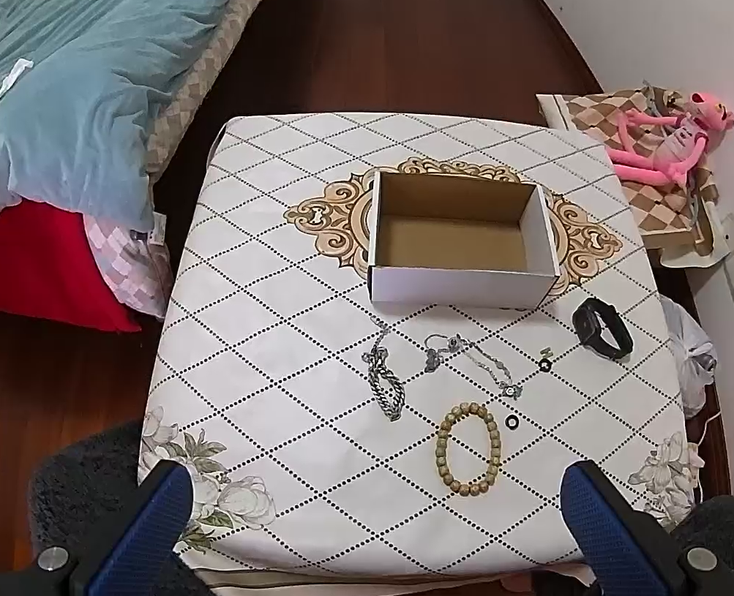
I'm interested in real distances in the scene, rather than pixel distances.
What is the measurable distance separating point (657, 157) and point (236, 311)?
95.3 centimetres

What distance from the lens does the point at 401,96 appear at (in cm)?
132.9

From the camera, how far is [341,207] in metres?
0.524

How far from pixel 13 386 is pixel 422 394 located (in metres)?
1.050

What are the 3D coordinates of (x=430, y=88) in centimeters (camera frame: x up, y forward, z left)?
(69.4, 135.7, -20.5)

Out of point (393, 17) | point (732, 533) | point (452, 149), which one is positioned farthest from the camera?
point (393, 17)

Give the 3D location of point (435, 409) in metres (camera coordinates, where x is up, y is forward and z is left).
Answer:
(-0.104, 0.407, -0.064)

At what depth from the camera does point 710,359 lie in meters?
0.700

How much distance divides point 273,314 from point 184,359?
10.4 centimetres

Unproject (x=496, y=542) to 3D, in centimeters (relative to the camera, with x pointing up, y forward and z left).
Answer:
(-21.5, 34.3, -11.5)

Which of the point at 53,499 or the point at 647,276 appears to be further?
the point at 647,276

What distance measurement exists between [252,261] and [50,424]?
2.506 feet

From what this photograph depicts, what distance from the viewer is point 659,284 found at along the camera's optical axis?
94.5 cm

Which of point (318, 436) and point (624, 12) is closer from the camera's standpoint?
point (318, 436)

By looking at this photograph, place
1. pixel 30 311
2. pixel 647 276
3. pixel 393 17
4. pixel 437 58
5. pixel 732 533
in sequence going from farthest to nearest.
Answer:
pixel 393 17 → pixel 437 58 → pixel 30 311 → pixel 647 276 → pixel 732 533

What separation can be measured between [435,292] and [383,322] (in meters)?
0.061

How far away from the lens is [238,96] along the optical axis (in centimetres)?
133.9

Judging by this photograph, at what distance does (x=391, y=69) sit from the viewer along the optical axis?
1.408m

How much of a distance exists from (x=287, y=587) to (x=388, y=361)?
0.799 ft

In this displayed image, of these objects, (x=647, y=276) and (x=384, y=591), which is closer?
(x=384, y=591)

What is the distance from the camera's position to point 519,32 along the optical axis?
1.601 m

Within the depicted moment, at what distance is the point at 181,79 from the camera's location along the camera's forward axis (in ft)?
2.141

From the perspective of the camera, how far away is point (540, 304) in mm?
461
